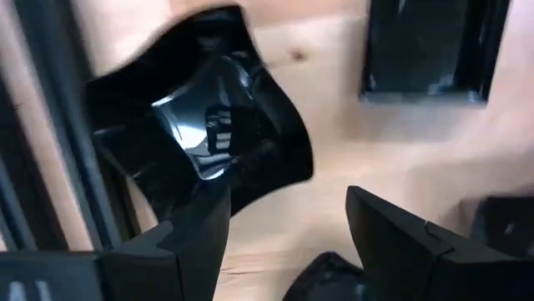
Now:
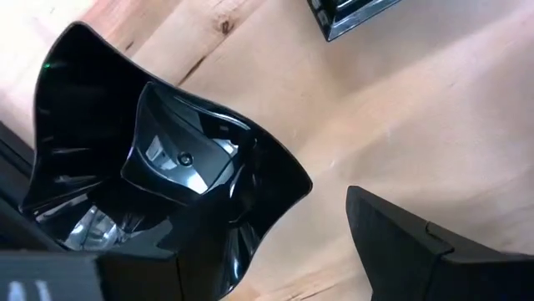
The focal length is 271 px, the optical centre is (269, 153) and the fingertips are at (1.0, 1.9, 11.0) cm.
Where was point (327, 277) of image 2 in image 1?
[261, 262]
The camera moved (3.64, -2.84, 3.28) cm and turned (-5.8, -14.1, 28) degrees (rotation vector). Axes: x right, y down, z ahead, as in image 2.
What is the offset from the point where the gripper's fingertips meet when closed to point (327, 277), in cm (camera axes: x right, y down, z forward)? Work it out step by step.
Same point in image 1: (261, 262)
Lens distortion: small
With the camera's turn undone = (261, 262) rotated by (5.8, 14.1, -28) degrees = (372, 211)
Parallax in y = 211 - 277 = -66 px
Pixels from centre = 211 - 153 = 58 px
Depth = (focal length · move down - pixels from centre · move ahead) / parallax = (271 · (-2.84) - 58 · 3.28) / (-66) = (-769.64 - 190.24) / (-66) = -959.88 / (-66) = 14.5 cm
Right of the camera = (x - centre x) · depth / focal length = (327 - 269) · 14.5 / 271 = 3.1 cm
Down from the camera = (y - centre y) · depth / focal length = (277 - 153) · 14.5 / 271 = 6.6 cm
Offset = (right, down, depth) - fingertips = (3.1, 6.6, 14.5) - (1.0, 1.9, 11.0) = (2.1, 4.7, 3.5) cm
Between the fingers? no
